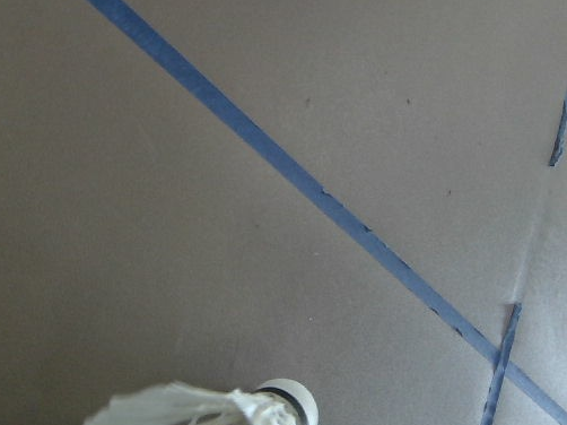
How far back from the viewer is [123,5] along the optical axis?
0.192 m

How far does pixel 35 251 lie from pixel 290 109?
0.410 feet

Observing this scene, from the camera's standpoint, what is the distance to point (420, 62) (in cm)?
30.6

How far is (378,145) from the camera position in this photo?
277 mm

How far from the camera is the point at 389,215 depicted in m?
0.278

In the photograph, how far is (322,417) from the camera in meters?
0.237

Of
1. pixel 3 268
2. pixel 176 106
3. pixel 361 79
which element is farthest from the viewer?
pixel 361 79

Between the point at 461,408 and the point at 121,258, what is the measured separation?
0.705ft

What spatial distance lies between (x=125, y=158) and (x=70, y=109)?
0.99 inches

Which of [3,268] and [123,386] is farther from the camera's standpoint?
[123,386]

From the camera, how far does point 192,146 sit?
0.676 ft

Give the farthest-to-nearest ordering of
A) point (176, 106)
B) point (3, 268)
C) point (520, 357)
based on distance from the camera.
point (520, 357)
point (176, 106)
point (3, 268)

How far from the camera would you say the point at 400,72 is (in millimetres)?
294

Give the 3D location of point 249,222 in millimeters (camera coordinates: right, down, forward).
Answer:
(-14, 4, 221)

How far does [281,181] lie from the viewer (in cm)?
23.4

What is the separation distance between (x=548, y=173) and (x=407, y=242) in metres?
0.170

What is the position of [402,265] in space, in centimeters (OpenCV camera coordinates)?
(6.2, 2.7, 28.1)

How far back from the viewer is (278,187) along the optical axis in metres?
0.232

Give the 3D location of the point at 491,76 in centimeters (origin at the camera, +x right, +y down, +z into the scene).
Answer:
(13.7, -9.0, 35.4)

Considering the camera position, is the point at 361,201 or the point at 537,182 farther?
the point at 537,182

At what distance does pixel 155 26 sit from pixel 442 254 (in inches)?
7.74

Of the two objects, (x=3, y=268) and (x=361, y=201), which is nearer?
(x=3, y=268)
